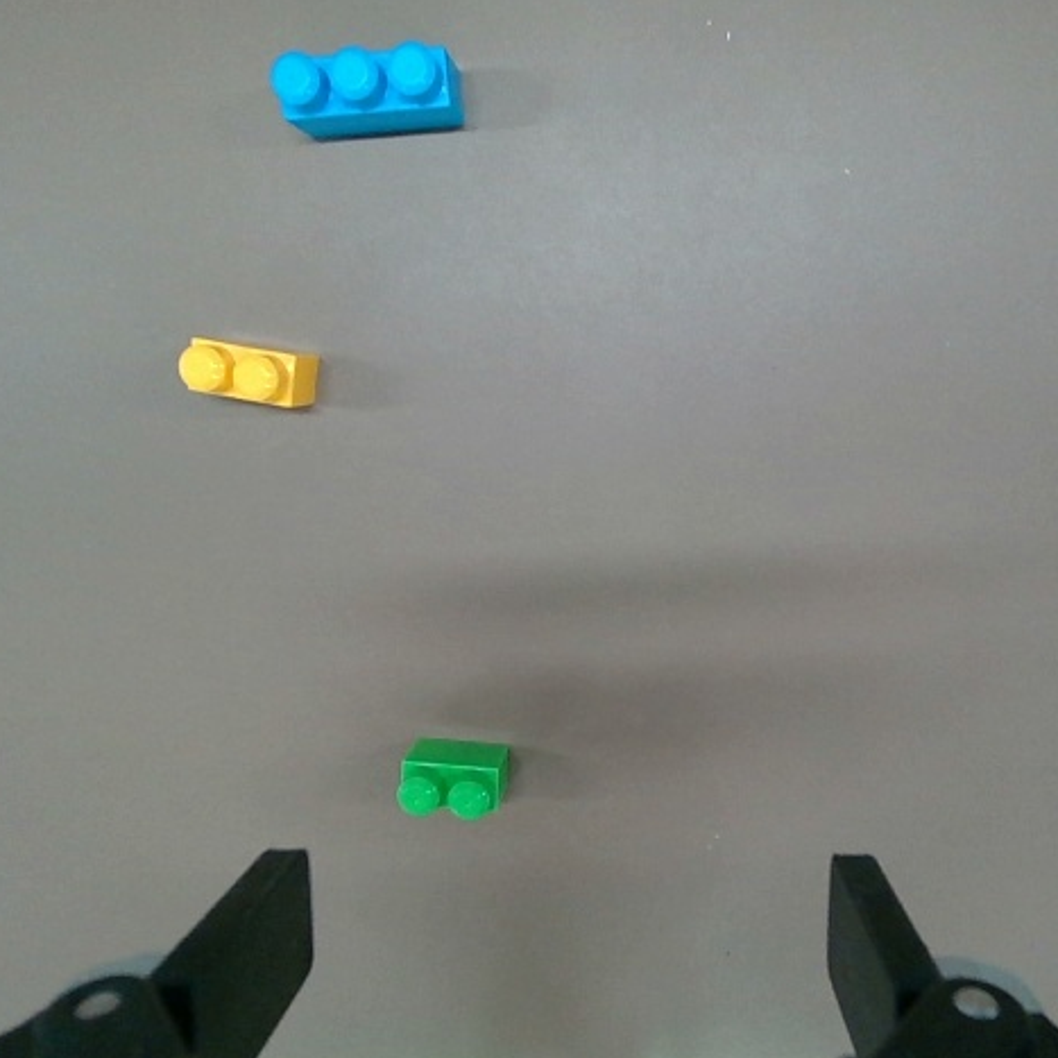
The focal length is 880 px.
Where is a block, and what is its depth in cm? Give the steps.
Pixel: (404, 89)
Endpoints: (276, 98), (461, 83)
Size in the image = √((461 − 276)² + (98 − 83)²) = 186 px
Physical size ≈ 10.1 cm
Distance = focal length × physical size ÷ size in the image = 880 × 10.1 ÷ 186 = 47.8 cm
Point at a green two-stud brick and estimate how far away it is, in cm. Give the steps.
Pixel: (449, 773)
Endpoints: (401, 774), (507, 783)
Size in the image = √((507 − 401)² + (783 − 774)²) = 106 px
Physical size ≈ 6.7 cm
Distance = focal length × physical size ÷ size in the image = 880 × 6.7 ÷ 106 = 55.6 cm
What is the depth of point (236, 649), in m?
0.583
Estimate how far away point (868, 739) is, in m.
0.584
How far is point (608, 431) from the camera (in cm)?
55.0
